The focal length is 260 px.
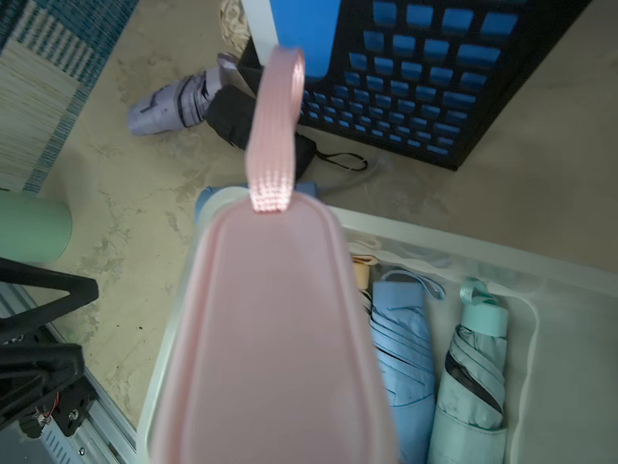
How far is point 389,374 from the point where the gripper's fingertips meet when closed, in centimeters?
17.1

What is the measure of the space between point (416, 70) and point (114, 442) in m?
0.56

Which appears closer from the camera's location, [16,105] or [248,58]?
[248,58]

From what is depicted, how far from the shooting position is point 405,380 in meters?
0.23

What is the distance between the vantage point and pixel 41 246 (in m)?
0.42

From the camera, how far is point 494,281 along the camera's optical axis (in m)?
0.21

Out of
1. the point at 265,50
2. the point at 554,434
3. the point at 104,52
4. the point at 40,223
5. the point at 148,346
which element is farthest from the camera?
the point at 104,52

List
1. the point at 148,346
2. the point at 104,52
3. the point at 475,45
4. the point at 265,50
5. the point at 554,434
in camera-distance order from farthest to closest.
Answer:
1. the point at 104,52
2. the point at 148,346
3. the point at 265,50
4. the point at 554,434
5. the point at 475,45

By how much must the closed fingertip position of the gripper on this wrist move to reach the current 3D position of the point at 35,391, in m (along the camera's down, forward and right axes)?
(0.019, 0.021, -0.124)

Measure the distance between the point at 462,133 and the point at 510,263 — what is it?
13.3cm

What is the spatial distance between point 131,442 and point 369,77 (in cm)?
52.1

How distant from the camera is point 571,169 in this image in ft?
0.90

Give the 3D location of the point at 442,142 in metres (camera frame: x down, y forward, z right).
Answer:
(-0.083, 0.264, 0.131)

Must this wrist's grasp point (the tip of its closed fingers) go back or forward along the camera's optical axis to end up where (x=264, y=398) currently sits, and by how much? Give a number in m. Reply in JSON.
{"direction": "back", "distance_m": 0.038}

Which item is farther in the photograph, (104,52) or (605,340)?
(104,52)

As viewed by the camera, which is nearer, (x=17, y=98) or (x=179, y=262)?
(x=179, y=262)

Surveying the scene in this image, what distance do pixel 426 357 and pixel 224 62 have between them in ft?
1.44

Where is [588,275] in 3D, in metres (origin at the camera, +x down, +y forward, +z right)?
(0.021, 0.143, 0.146)

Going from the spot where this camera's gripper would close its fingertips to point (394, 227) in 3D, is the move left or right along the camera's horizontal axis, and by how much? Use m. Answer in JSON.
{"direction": "right", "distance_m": 0.058}

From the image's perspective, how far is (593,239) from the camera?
261mm

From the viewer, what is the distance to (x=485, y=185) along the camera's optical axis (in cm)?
29.2

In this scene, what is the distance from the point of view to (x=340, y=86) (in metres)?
0.25

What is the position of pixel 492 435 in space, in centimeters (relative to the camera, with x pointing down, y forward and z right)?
(14.8, 21.1, 14.3)

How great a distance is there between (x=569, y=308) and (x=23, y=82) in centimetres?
81.8

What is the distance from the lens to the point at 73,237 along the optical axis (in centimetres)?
45.0

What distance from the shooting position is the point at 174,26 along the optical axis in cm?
45.8

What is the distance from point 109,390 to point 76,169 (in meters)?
0.37
